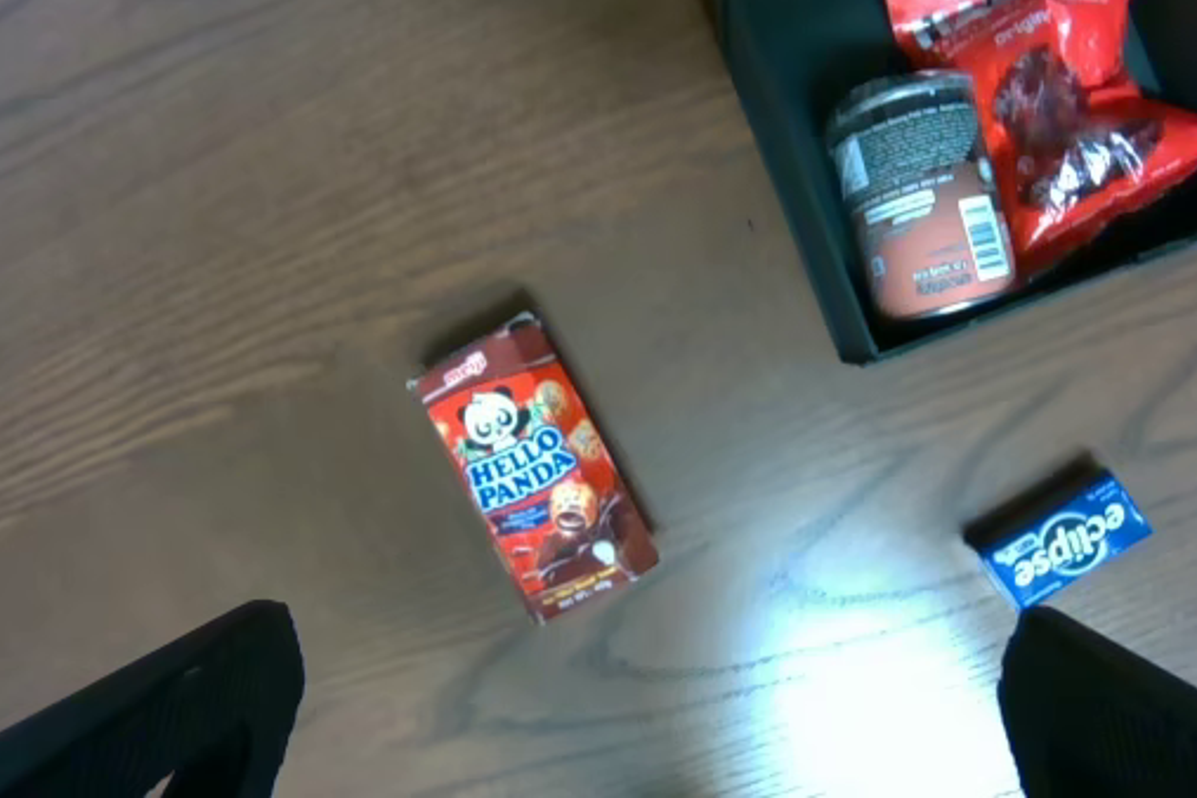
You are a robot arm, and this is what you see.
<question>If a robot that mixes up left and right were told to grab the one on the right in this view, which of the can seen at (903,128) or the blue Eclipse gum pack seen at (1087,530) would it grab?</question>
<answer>the can</answer>
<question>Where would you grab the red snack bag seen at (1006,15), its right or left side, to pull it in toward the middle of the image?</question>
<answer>left</answer>
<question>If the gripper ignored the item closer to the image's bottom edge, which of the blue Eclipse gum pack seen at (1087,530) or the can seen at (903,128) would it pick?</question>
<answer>the can</answer>
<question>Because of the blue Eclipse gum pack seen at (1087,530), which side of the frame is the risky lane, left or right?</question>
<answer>right</answer>
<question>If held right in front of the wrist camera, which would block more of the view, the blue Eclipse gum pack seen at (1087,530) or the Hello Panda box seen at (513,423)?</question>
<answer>the Hello Panda box</answer>
